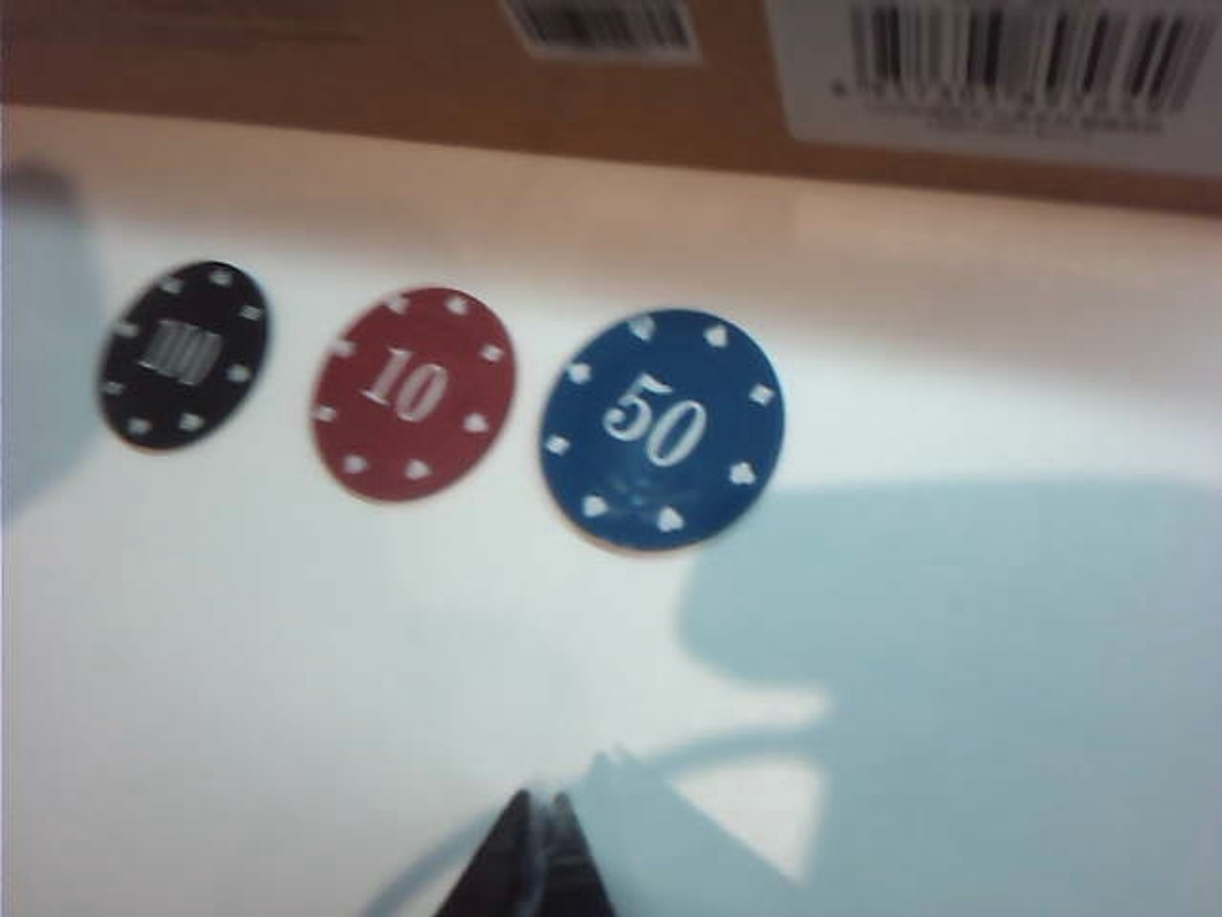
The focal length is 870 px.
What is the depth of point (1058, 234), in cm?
12.2
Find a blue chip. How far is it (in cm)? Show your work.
Position in the image: (663, 421)
Edge pixels: (543, 429), (781, 429)
Span in the image = 781 - 543 = 238 px
Actual span ≈ 3.7 cm
Distance from the camera = focal length × actual span / span in the image = 870 × 3.7 / 238 = 13.5 cm
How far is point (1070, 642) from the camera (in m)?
0.106
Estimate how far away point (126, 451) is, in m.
0.165
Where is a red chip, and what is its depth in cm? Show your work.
Position in the image: (413, 392)
Edge pixels: (332, 474), (493, 313)
Span in the image = √((493 - 332)² + (474 - 313)²) = 228 px
Actual span ≈ 3.9 cm
Distance from the camera = focal length × actual span / span in the image = 870 × 3.9 / 228 = 14.9 cm
